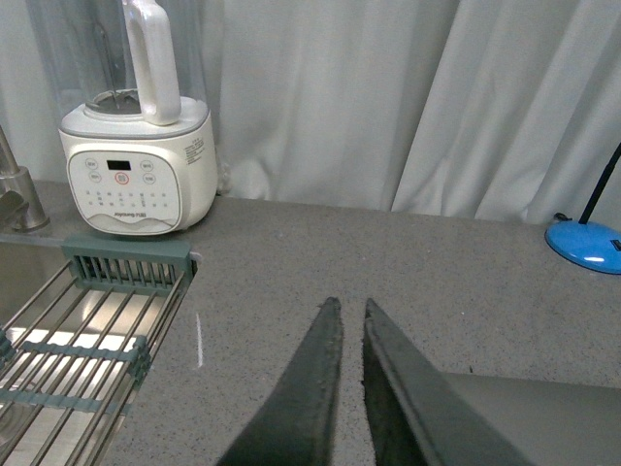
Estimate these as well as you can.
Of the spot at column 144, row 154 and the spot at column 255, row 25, the spot at column 144, row 154 is lower.
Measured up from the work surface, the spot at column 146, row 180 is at 10.9 cm.
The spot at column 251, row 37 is 27.5 cm above the work surface.
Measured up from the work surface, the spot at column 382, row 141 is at 13.5 cm.
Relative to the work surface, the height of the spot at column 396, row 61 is 26.3 cm.
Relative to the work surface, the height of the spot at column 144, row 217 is 5.1 cm.
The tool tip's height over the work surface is 28.5 cm.
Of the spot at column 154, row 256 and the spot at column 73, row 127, the spot at column 73, row 127 is higher.
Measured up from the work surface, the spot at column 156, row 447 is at 0.0 cm.
